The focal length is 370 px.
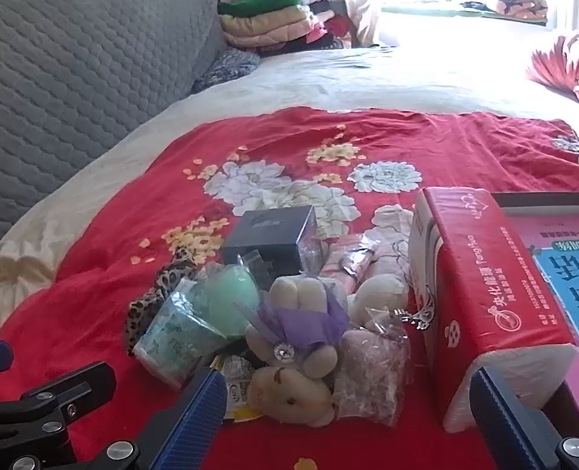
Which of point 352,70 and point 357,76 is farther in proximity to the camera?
point 352,70

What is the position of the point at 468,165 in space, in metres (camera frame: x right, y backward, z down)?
(0.268, -0.519, -0.112)

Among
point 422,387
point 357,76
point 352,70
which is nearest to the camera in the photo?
point 422,387

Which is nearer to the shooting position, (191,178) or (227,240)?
(227,240)

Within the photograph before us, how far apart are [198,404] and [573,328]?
307mm

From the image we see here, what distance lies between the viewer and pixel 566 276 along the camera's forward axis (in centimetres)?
29.3

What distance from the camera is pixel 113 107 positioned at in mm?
956

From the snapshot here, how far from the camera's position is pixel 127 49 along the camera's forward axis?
3.351 ft

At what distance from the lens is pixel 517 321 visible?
0.577 ft

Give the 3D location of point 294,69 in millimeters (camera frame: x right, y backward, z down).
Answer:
(1, -1364, -645)

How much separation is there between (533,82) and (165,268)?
1266 millimetres

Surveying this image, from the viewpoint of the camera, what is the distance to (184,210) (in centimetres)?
52.5

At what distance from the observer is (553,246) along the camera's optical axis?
0.333 metres

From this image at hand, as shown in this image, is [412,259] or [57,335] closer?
[412,259]

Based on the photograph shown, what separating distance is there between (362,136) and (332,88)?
0.434m

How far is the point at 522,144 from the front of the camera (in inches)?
21.43

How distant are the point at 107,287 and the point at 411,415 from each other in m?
0.337

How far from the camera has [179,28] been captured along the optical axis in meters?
1.340

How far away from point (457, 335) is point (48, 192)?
0.837 meters

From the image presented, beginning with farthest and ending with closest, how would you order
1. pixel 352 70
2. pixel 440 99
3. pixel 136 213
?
pixel 352 70, pixel 440 99, pixel 136 213

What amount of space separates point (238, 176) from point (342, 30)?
6.866 ft

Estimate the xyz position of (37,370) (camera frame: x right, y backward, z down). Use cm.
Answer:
(-26.9, -30.8, 12.8)

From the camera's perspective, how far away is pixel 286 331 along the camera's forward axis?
228 mm
